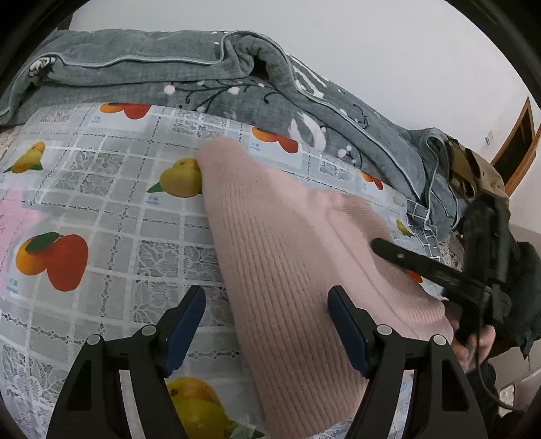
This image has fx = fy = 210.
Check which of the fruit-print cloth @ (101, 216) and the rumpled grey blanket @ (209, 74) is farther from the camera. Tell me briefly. The rumpled grey blanket is the more distant one.
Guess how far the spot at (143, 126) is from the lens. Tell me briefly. Its depth is about 21.5 cm.
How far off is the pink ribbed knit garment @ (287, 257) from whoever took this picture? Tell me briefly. It's about 13.6 cm away.
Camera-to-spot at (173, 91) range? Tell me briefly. 26.0 cm or so.
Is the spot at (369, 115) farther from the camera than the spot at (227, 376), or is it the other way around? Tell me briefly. The spot at (369, 115) is further away.
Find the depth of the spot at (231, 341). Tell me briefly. It's 13.5 cm away.
